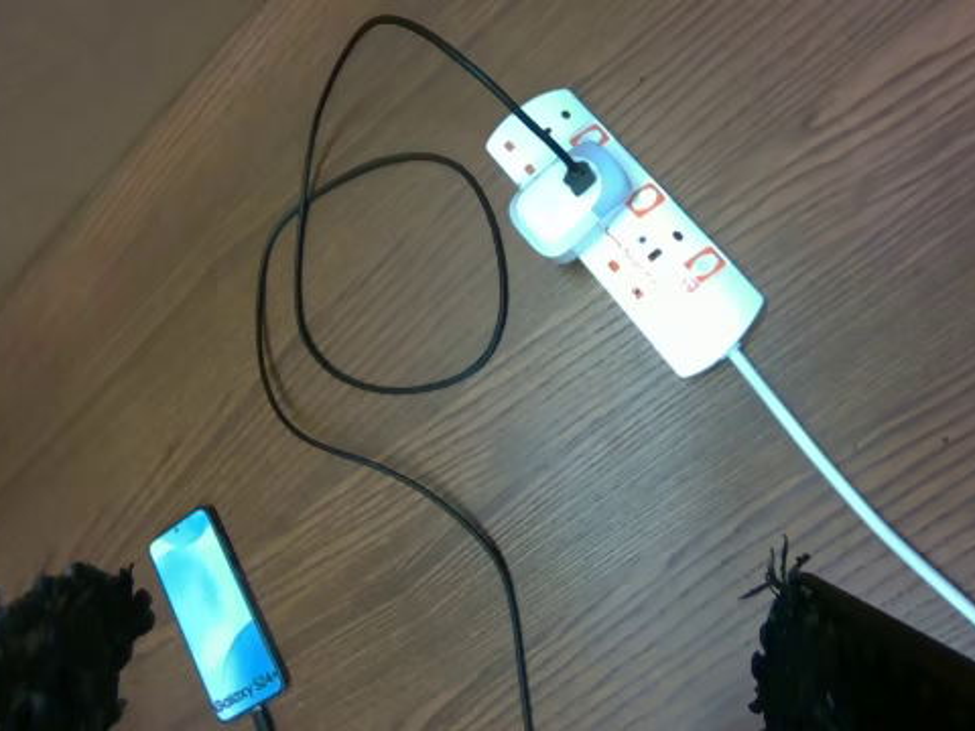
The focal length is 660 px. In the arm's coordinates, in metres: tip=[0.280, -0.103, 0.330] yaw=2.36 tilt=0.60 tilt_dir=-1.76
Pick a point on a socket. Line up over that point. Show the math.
Socket: at (667, 273)
Where the gripper would land: (653, 449)
Gap right in the image ≈ 0.012 m
Gap up in the image ≈ 0.106 m
Image right, in the arm's axes = (cos(yaw), sin(yaw)) = (cos(2.36), sin(2.36)) = (-0.710, 0.704)
Image up, in the arm's axes = (-sin(yaw), cos(yaw)) = (-0.704, -0.710)
Move = gap right · image right + gap up · image up = 0.012 · (-0.710, 0.704) + 0.106 · (-0.704, -0.710) = (-0.083, -0.067) m
New position = tip + move = (0.280, -0.103) + (-0.083, -0.067) = (0.197, -0.170) m
Distance to move = √((-0.083)² + (-0.067)²) = 0.107 m
Lined up before moving (within 0.02 m)? 0.107 ≥ 0.02, so no
